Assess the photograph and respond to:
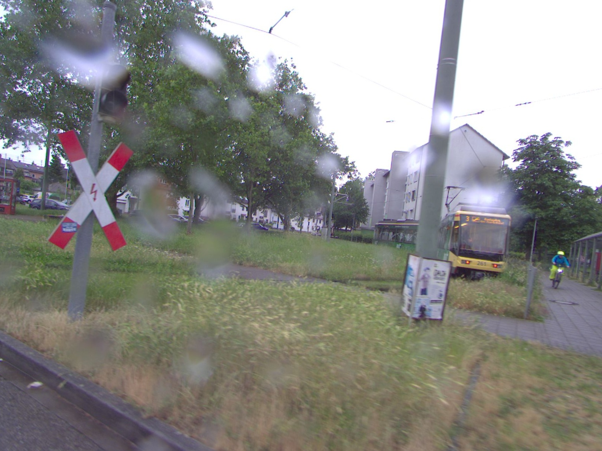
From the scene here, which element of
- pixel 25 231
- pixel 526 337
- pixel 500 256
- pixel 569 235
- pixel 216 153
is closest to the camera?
pixel 526 337

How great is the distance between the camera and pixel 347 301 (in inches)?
220

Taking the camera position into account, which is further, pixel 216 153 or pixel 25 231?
pixel 216 153

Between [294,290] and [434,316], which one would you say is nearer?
[434,316]

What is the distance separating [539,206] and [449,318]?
38.3 metres

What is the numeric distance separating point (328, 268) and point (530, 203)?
31702 mm

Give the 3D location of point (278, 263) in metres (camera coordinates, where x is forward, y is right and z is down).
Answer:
(12.17, -0.75, 1.20)

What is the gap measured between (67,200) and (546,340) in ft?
260

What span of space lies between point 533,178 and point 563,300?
28.0 metres

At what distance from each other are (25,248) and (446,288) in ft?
29.4

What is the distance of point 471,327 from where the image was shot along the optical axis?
5.81 meters

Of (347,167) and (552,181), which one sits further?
(347,167)

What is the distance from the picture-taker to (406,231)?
3401cm

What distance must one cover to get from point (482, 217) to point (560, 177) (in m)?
26.1

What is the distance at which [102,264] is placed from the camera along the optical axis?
8.14 m

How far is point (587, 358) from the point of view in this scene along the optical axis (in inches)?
218

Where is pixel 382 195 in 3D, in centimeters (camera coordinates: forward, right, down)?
(7741, 1688, -582)

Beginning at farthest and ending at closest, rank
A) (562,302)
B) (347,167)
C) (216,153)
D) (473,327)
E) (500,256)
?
(347,167) → (216,153) → (500,256) → (562,302) → (473,327)

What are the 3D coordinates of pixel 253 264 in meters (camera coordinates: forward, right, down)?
(12.14, -1.58, 1.24)

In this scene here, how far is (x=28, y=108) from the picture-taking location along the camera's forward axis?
72.6ft

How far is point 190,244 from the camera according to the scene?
13974 millimetres

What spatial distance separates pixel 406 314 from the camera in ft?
19.1

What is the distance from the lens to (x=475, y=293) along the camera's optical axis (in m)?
9.00
